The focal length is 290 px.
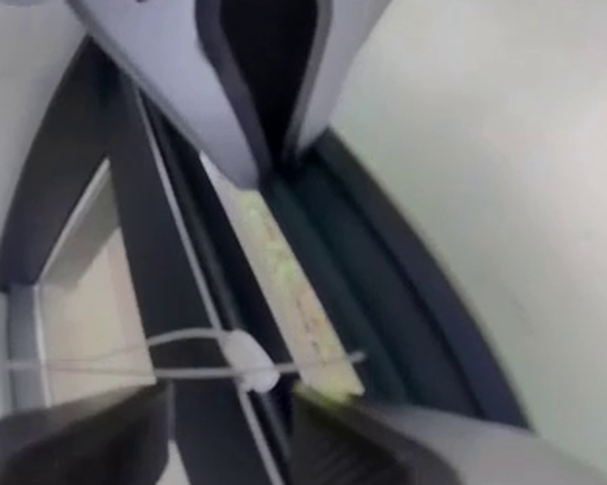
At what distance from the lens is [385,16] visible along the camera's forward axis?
413mm

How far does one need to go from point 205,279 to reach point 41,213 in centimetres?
53.8

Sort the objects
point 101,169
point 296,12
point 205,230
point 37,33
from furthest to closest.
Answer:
point 101,169
point 37,33
point 205,230
point 296,12

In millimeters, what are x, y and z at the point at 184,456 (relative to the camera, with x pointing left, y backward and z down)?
(63, -140, 129)

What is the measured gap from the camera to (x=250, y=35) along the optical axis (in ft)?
0.39

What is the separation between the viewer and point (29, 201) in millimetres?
388

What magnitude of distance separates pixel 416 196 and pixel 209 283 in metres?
0.35

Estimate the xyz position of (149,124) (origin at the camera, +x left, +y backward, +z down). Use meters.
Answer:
(0.116, -0.197, -0.095)

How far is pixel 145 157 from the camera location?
0.18 metres

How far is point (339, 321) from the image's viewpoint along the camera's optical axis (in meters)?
0.13

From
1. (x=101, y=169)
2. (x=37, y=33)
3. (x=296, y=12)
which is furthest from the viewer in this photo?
(x=101, y=169)

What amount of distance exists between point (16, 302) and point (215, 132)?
0.81m

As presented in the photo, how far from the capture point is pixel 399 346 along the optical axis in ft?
0.40

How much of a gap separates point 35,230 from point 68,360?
0.35m

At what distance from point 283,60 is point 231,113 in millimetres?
44

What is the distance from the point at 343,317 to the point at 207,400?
7.8cm

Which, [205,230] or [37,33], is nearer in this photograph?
[205,230]

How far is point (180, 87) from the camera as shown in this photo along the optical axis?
3.45 inches

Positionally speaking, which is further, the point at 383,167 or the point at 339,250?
the point at 383,167

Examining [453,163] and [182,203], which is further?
[453,163]

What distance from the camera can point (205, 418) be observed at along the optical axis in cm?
12.9

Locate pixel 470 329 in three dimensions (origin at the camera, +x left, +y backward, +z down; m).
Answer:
(-0.070, -0.117, 0.035)

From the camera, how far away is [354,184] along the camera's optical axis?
0.14 metres
